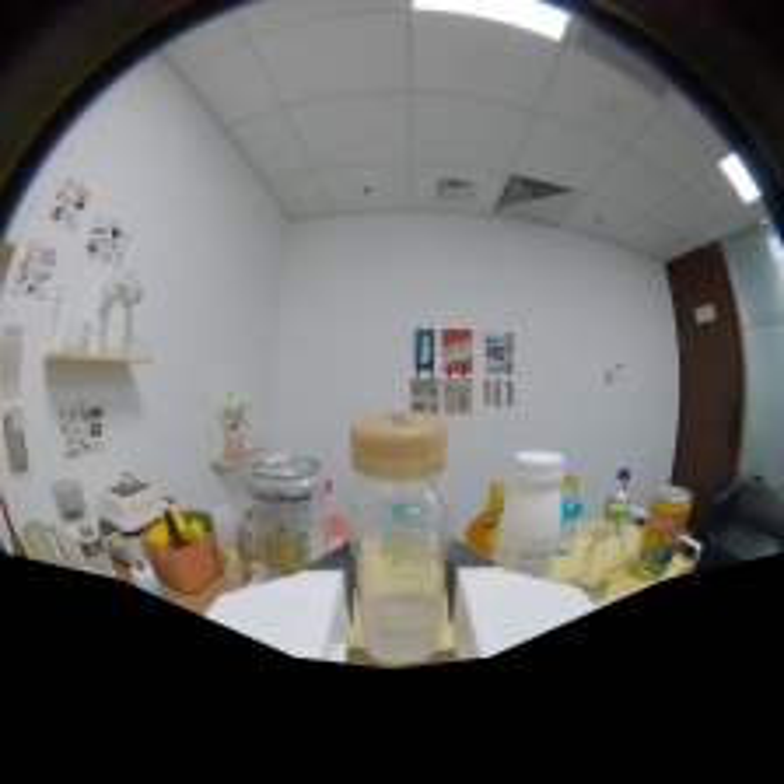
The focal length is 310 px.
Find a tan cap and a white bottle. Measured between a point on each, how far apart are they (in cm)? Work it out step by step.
Tan cap: pixel (383, 446), depth: about 8.8 cm
White bottle: pixel (530, 533), depth: about 18.8 cm
Difference across the image: about 13.3 cm
Depth difference = 18.8 - 8.8 = 10.0 cm
Straight-line distance = sqrt(difference across the image^2 + depth difference^2) = sqrt(13.3^2 + 10.0^2) = 16.6 cm
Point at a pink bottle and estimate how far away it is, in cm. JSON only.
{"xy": [337, 526], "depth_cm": 31.2}
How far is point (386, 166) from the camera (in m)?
1.447
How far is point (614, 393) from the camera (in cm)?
194.8
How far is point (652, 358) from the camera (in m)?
1.923
